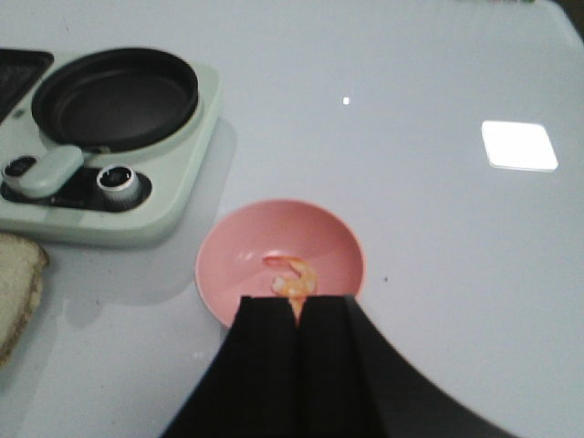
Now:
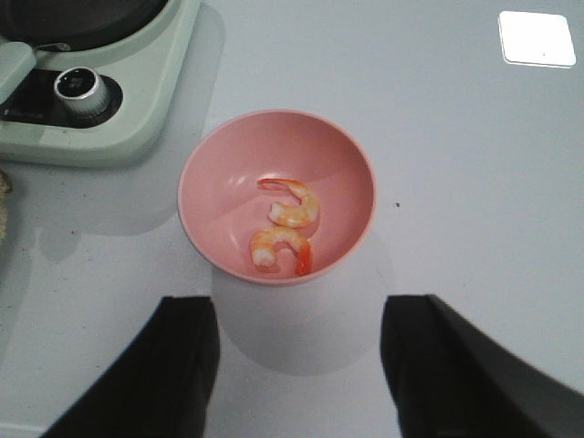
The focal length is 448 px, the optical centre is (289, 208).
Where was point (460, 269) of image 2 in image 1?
[442, 337]
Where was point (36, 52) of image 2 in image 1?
[83, 153]
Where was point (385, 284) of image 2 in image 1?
hidden
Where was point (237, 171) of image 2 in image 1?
[245, 249]
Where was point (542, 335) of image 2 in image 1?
[519, 397]
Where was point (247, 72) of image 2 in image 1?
[254, 170]
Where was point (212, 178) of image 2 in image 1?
[223, 254]
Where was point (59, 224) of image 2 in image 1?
[86, 297]
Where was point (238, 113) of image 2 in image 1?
[246, 203]
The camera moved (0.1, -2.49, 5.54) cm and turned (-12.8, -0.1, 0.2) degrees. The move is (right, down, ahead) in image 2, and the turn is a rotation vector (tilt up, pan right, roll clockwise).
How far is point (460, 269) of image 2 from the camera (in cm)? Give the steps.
Same point in image 1: (442, 337)
Lens distortion: small
With the camera's turn undone = (442, 337) rotated by (12.8, 0.1, -0.2) degrees = (437, 233)
Shift in y = 233 - 269 = -36 px
Pixels from centre = 233 - 208 = 25 px
Depth = (focal length · move down - pixels from centre · move ahead) / shift = (448 · (-2.49) - 25 · 5.54) / (-36) = (-1115.52 - 138.5) / (-36) = -1254.02 / (-36) = 34.8 cm
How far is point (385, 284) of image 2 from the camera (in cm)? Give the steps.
Same point in image 1: hidden, so can't triangulate
Depth ≈ 33.7 cm
